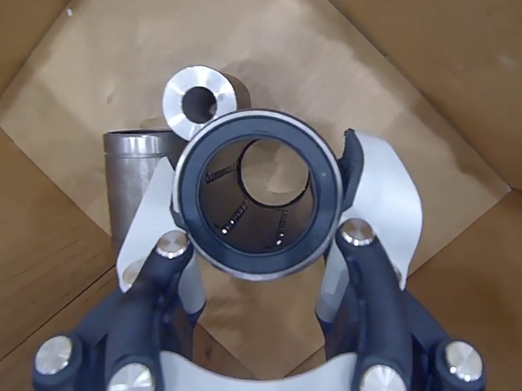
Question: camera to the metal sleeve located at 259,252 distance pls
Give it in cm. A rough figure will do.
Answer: 10 centimetres.

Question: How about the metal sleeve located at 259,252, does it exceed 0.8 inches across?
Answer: Yep.

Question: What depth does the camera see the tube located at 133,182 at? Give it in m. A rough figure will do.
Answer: 0.17 metres.

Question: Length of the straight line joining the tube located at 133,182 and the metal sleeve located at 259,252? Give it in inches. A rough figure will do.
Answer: 4 inches.

